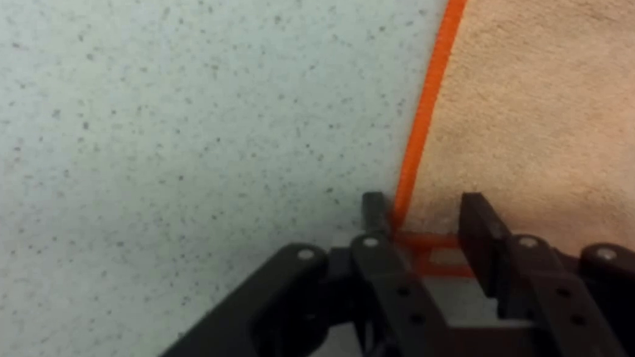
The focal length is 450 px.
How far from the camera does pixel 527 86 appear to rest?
161 mm

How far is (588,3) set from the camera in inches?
5.92

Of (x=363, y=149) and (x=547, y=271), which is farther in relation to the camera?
(x=363, y=149)

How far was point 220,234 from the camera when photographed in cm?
17.1

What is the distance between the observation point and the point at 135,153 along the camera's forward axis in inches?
6.35

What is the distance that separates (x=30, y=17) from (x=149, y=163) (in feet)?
0.193

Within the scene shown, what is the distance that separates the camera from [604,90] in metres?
0.160

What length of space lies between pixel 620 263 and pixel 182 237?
141 millimetres

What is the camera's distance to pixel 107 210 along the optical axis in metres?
0.166

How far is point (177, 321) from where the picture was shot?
0.591 feet

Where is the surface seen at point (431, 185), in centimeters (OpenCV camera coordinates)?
(4.3, 0.3, 16.8)

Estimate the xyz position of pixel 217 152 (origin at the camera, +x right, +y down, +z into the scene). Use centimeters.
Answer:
(-3.6, -1.0, 16.2)

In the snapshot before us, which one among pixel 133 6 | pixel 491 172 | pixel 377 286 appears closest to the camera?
pixel 377 286

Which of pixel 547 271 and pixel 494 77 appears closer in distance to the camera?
pixel 547 271

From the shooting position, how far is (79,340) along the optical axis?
18.0 centimetres

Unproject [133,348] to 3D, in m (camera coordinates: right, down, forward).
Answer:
(-0.072, 0.067, 0.182)

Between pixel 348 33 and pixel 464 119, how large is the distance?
53 mm

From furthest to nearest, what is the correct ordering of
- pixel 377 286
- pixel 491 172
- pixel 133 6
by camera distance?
pixel 491 172 → pixel 133 6 → pixel 377 286

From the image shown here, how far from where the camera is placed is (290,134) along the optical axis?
0.161m

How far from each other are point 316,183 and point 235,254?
4.2 centimetres

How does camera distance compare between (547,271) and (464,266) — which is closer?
(547,271)

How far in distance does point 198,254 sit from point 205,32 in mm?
81

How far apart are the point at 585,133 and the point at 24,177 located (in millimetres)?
204
